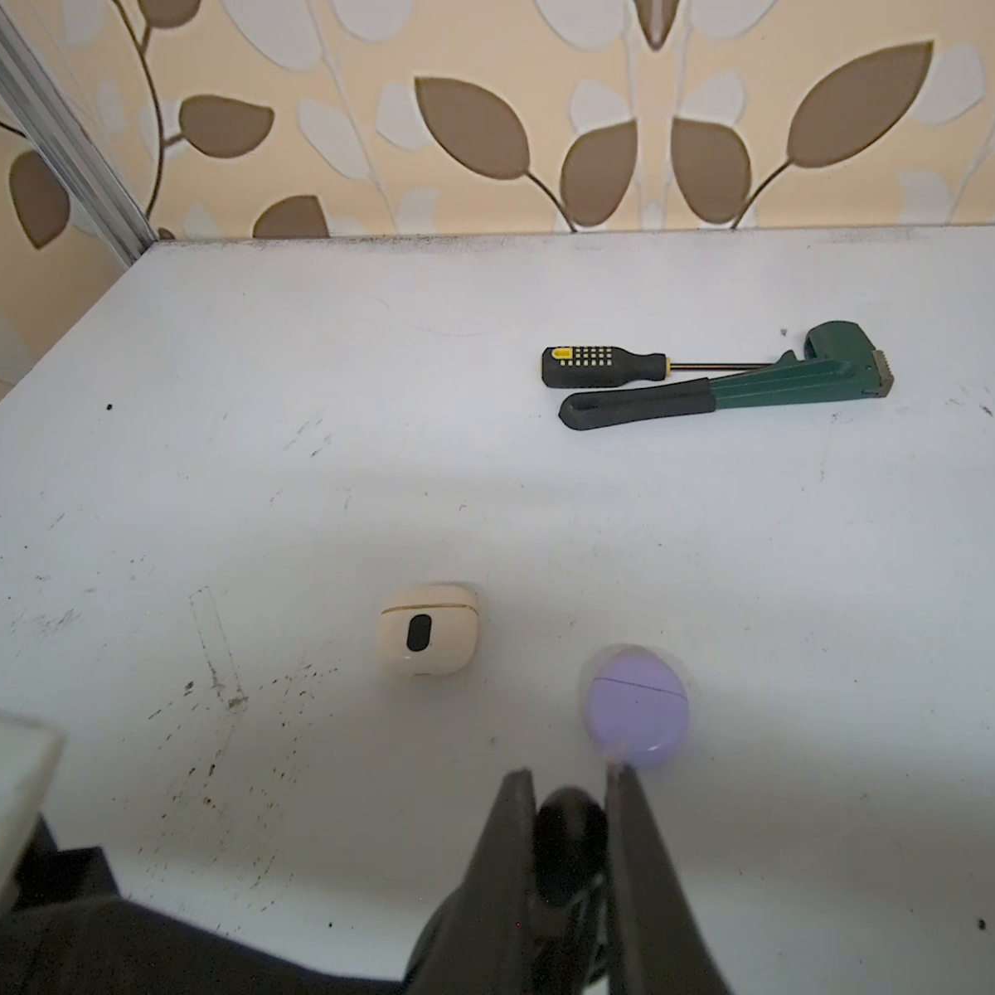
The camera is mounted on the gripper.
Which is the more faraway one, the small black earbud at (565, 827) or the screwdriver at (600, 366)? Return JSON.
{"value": "screwdriver"}
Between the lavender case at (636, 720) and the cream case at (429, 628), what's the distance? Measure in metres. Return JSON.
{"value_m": 0.114}
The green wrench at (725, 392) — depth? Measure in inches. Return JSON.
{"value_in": 15.1}
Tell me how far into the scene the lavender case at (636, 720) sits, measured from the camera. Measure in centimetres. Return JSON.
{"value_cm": 26.0}
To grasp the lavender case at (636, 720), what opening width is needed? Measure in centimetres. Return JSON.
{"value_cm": 4.8}
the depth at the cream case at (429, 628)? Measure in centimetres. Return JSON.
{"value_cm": 29.2}
